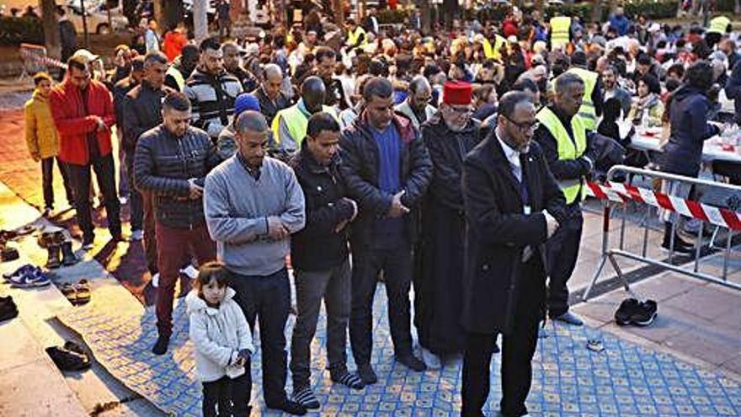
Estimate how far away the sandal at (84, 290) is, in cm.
711.3
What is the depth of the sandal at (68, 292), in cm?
714.5
